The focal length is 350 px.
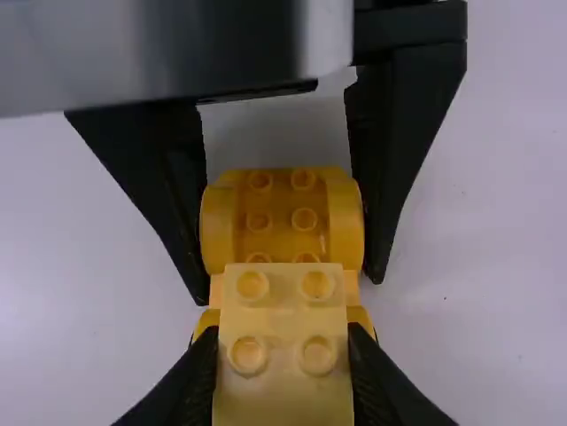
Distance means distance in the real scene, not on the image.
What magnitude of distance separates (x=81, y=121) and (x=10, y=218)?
0.339 feet

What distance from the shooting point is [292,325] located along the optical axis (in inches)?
3.44

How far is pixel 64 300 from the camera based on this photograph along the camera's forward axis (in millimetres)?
140

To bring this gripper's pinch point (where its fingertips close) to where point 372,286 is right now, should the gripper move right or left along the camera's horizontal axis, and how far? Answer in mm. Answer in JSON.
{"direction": "right", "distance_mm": 34}

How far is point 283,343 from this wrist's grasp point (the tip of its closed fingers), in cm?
1.0

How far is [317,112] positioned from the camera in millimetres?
168

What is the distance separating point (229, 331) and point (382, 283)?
0.236ft

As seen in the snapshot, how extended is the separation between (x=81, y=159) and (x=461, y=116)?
0.594 ft

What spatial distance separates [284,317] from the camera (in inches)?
3.49

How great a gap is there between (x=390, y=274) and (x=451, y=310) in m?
0.026

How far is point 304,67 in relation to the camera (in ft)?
0.159

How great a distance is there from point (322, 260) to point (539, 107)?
0.137 m

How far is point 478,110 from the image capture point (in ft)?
0.536

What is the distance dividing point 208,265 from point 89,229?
2.96 inches

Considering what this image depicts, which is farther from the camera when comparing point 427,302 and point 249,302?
point 427,302

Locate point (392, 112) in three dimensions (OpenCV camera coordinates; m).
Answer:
(0.028, -0.028, 0.091)

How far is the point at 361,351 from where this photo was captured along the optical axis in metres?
0.075

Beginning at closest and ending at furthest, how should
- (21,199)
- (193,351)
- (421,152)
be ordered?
(193,351) < (421,152) < (21,199)

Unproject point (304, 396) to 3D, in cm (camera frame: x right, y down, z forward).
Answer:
(0.5, 4.1, 8.0)

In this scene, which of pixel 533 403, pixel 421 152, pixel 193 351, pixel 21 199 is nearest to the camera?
pixel 193 351

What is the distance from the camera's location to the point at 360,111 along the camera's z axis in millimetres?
108

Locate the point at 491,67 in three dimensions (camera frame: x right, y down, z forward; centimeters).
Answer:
(10.4, -7.5, 17.2)

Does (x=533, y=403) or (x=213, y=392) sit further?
(x=533, y=403)

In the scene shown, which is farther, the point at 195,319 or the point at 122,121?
the point at 195,319

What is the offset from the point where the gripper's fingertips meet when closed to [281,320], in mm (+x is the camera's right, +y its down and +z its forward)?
(-2, -9, -7)

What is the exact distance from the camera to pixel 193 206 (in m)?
0.113

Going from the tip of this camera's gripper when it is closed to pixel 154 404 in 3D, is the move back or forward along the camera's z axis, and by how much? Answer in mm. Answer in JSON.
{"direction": "back", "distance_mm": 38}
